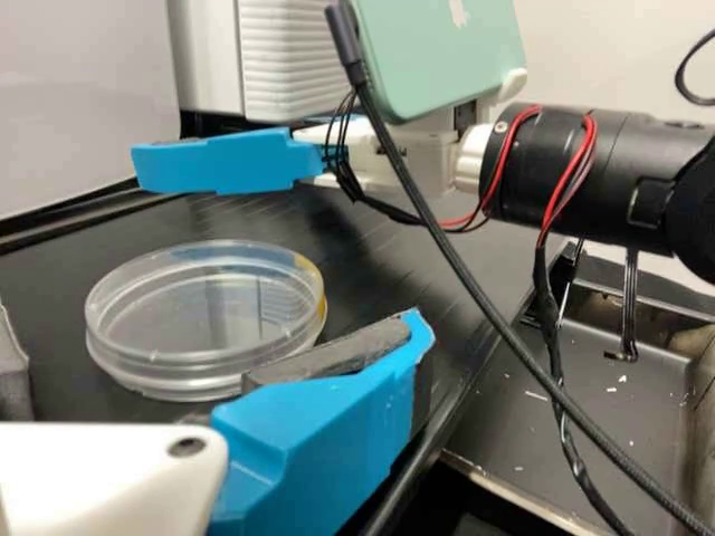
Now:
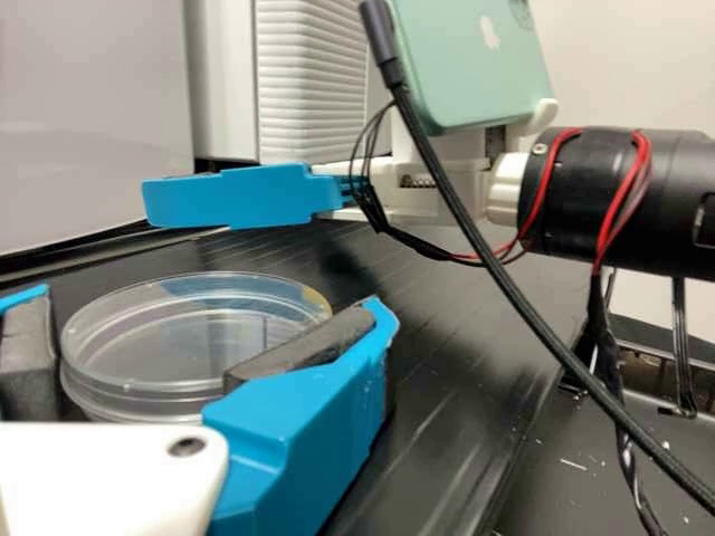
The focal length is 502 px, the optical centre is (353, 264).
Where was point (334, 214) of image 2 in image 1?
[315, 180]
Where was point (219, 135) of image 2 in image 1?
[204, 89]
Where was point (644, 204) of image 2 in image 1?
[586, 184]
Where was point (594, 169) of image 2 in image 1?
[547, 149]
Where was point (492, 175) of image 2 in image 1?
[459, 148]
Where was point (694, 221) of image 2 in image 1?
[630, 201]
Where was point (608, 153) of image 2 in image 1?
[560, 134]
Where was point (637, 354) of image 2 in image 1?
[605, 295]
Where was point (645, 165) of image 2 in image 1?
[590, 148]
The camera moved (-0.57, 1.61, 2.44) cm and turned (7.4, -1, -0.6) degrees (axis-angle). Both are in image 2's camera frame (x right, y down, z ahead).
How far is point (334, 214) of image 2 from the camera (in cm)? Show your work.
Match in image 1: (315, 180)
Lens distortion: small
With the camera's turn undone = (315, 180) rotated by (-7.4, 1, 0.6) degrees = (325, 245)
Parallax in y = 245 − 214 = 31 px
Pixels from centre = 245 − 264 = -19 px
Depth = (focal length × move down − pixels from centre × move ahead) / parallax = (502 × 1.61 − (-19) × 2.44) / 31 = (808.22 − (-46.36)) / 31 = 854.58 / 31 = 27.6 cm
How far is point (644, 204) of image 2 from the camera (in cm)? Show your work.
Match in image 1: (586, 184)
Lens distortion: small
With the camera's turn undone = (586, 184) rotated by (-7.4, 1, 0.6) degrees = (594, 252)
Parallax in x = 594 − 644 = -50 px
Pixels from centre = 594 − 353 = 241 px
Depth = (focal length × move right − pixels from centre × move ahead) / parallax = (502 × (-0.57) − 241 × 2.44) / (-50) = (-286.14 − 588.04) / (-50) = -874.18 / (-50) = 17.5 cm
